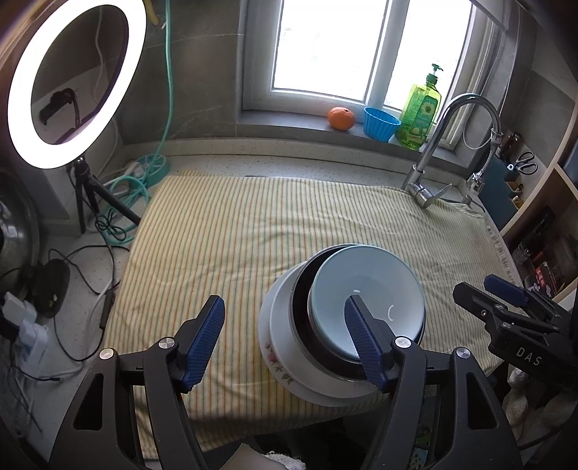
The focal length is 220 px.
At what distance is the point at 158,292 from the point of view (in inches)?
10.94

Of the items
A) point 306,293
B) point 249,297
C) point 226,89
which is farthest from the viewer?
point 226,89

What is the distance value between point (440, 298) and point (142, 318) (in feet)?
1.572

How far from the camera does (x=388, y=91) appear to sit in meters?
0.544

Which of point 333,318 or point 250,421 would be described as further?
point 250,421

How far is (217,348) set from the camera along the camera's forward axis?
246mm

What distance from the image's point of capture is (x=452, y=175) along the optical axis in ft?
1.934

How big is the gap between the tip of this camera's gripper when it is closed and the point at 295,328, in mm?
60

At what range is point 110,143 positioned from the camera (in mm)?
416

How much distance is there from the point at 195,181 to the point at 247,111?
0.289m

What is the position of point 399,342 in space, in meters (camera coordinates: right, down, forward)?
(0.045, 0.040, 0.073)

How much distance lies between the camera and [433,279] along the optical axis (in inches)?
13.32

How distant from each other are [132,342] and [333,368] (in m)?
0.259

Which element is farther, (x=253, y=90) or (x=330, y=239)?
(x=253, y=90)

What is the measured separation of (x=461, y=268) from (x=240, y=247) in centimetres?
45.1

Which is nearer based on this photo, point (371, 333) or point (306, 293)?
point (371, 333)

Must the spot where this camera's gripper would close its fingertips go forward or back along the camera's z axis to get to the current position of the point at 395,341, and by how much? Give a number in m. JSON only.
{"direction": "back", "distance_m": 0.056}

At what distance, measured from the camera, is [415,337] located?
0.154 metres

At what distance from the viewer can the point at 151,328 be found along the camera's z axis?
244mm

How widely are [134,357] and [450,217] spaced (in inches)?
24.88

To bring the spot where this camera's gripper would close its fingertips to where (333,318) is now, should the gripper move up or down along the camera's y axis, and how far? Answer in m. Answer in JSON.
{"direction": "down", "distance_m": 0.029}

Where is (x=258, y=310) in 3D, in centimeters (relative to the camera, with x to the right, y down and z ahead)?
(-3.5, 9.2, 28.3)

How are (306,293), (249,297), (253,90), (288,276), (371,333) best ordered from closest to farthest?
(371,333) < (306,293) < (288,276) < (249,297) < (253,90)

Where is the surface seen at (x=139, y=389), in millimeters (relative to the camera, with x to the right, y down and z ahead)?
(-188, 192, 191)

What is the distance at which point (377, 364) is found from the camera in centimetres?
7.0

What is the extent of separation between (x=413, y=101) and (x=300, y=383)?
2.297ft

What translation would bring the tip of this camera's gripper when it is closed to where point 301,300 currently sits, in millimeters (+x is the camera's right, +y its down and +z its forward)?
(15, 18, 59)
